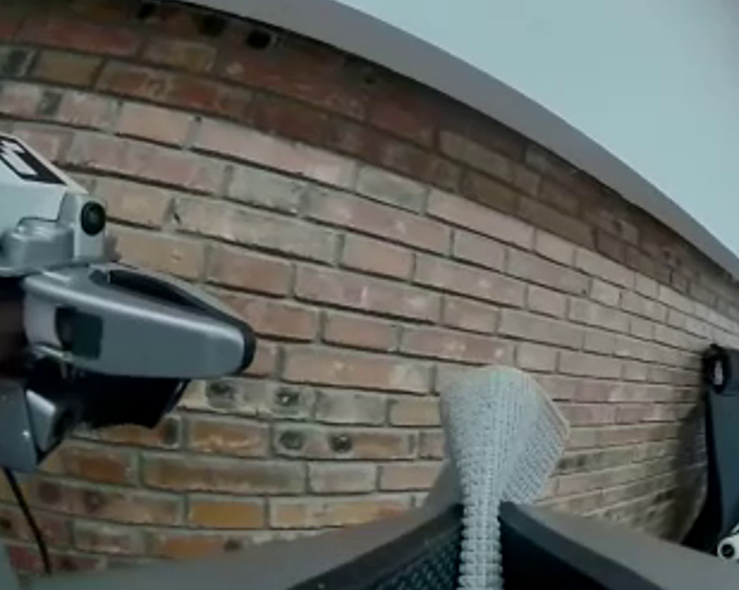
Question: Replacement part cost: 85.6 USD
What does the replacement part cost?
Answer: The replacement part costs 85.6 USD.

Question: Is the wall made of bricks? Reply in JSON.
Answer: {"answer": "yes"}

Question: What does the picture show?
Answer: A tilted view of a brick wall, with a light grey knitted cloth in front of it and silver and black robotic equipment at the left.

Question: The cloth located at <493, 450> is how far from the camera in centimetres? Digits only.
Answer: 9.4

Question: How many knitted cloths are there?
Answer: Just one

